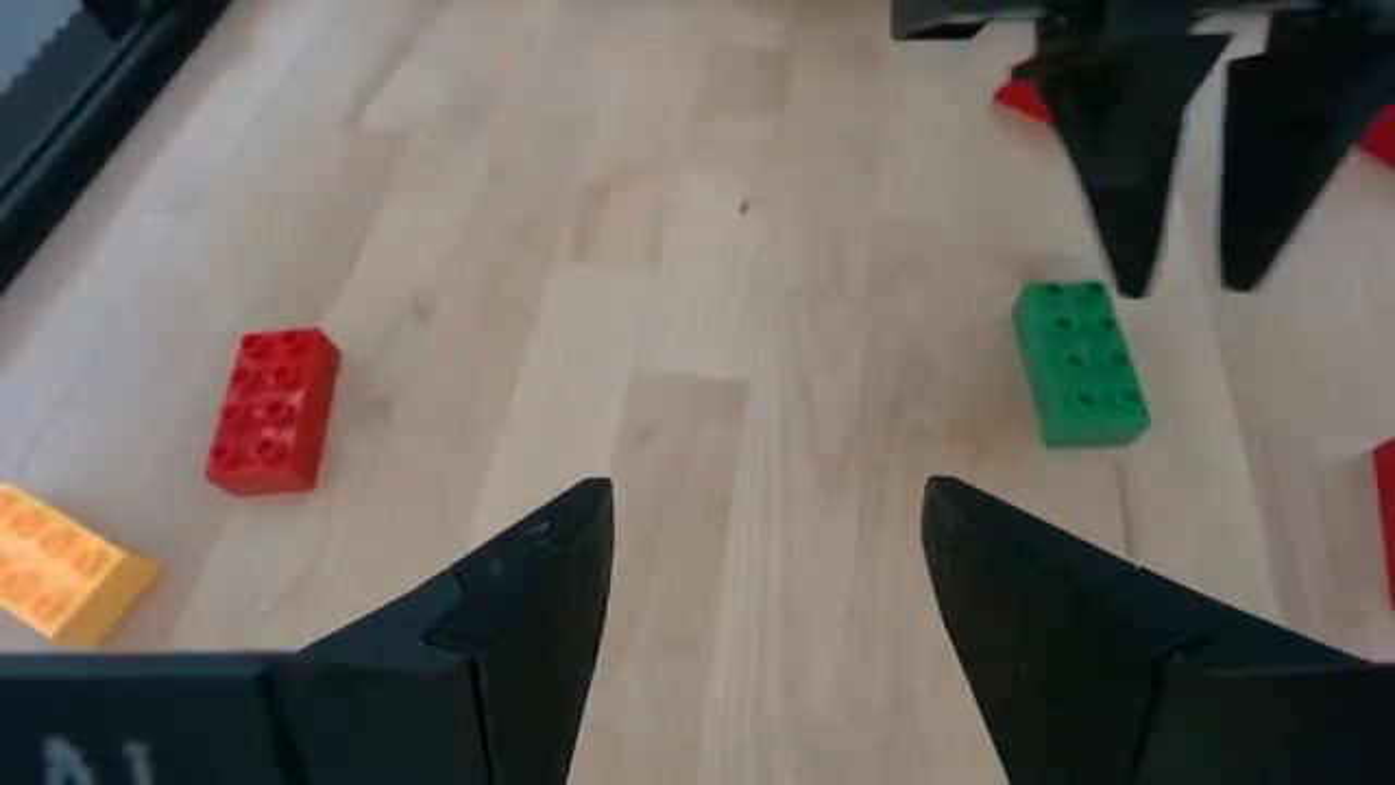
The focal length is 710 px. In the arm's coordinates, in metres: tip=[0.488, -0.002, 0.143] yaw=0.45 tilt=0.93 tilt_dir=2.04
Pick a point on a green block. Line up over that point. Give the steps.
Green block: pixel (1082, 378)
Spot straight below the gripper: (748, 700)
Gap right in the picture ≈ 0.128 m
Gap up in the picture ≈ 0.105 m
Picture right, in the arm's axes = (cos(yaw), sin(yaw)) = (cos(0.45), sin(0.45)) = (0.900, 0.435)
Picture up, in the arm's axes = (-sin(yaw), cos(yaw)) = (-0.435, 0.900)
Move = gap right * picture right + gap up * picture up = 0.128 * (0.900, 0.435) + 0.105 * (-0.435, 0.900) = (0.070, 0.150) m
Goal = tip + move = (0.488, -0.002) + (0.070, 0.150) = (0.558, 0.148) m
Length of the move = sqrt(0.070^2 + 0.150^2) = 0.166 m
Lined up already (within 0.02 m)? 0.166 >= 0.02, so no
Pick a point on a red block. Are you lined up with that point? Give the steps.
Red block: pixel (269, 443)
Spot straight below the gripper: (748, 700)
Gap right in the picture ≈ -0.176 m
Gap up in the picture ≈ 0.086 m
Picture right, in the arm's axes = (cos(yaw), sin(yaw)) = (cos(0.45), sin(0.45)) = (0.900, 0.435)
Picture up, in the arm's axes = (-sin(yaw), cos(yaw)) = (-0.435, 0.900)
Move = gap right * picture right + gap up * picture up = -0.176 * (0.900, 0.435) + 0.086 * (-0.435, 0.900) = (-0.196, 0.001) m
Goal = tip + move = (0.488, -0.002) + (-0.196, 0.001) = (0.292, -0.001) m
Length of the move = sqrt((-0.196)^2 + 0.001^2) = 0.196 m
Lined up (within 0.02 m)? 0.196 >= 0.02, so no
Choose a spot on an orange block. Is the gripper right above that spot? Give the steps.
Orange block: pixel (75, 581)
Spot straight below the gripper: (748, 700)
Gap right in the picture ≈ -0.230 m
Gap up in the picture ≈ 0.037 m
Picture right, in the arm's axes = (cos(yaw), sin(yaw)) = (cos(0.45), sin(0.45)) = (0.900, 0.435)
Picture up, in the arm's axes = (-sin(yaw), cos(yaw)) = (-0.435, 0.900)
Move = gap right * picture right + gap up * picture up = -0.230 * (0.900, 0.435) + 0.037 * (-0.435, 0.900) = (-0.223, -0.067) m
Goal = tip + move = (0.488, -0.002) + (-0.223, -0.067) = (0.265, -0.069) m
Length of the move = sqrt((-0.223)^2 + (-0.067)^2) = 0.233 m
Lined up (within 0.02 m)? 0.233 >= 0.02, so no
